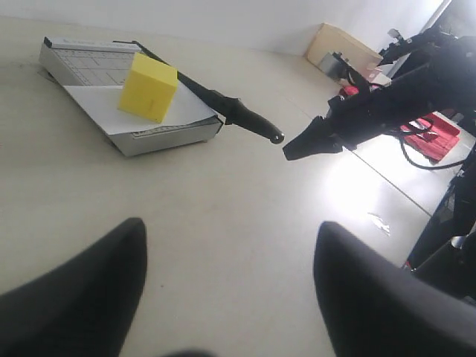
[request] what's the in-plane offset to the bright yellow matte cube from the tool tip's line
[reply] left by 0.097 meters, up by 0.005 meters
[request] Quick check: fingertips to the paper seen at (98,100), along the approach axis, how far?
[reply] 0.363 meters
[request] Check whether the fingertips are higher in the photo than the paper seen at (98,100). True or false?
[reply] false
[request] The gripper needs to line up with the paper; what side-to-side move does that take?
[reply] left by 0.168 meters
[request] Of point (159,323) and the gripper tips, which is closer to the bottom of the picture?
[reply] point (159,323)
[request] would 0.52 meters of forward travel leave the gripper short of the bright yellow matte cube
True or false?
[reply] false
